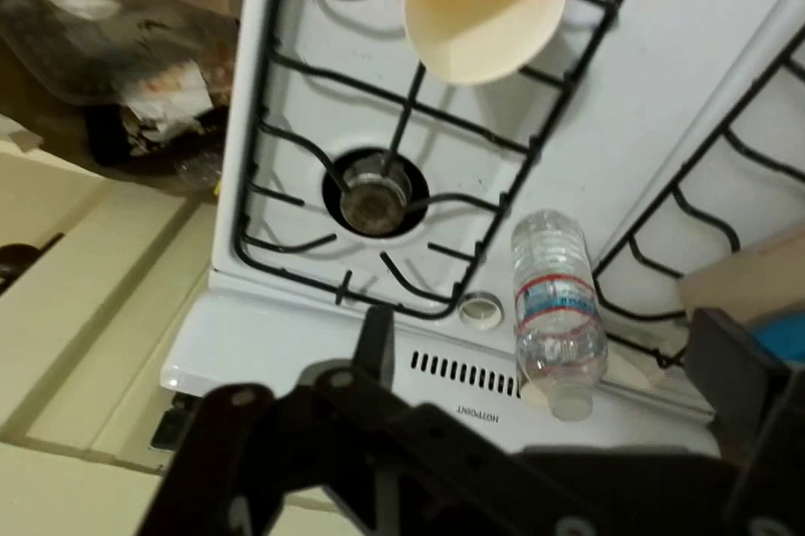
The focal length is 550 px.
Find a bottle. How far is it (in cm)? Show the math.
Pixel: (559, 330)
Edges: (516, 316), (598, 313)
Size in the image = √((598 − 516)² + (316 − 313)²) = 82 px
Actual size ≈ 5.7 cm
Distance from the camera = focal length × actual size / size in the image = 550 × 5.7 / 82 = 38.2 cm
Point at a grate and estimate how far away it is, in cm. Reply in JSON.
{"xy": [449, 369], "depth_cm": 57.9}
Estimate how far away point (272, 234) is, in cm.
54.6
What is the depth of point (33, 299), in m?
0.562
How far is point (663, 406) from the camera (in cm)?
64.0
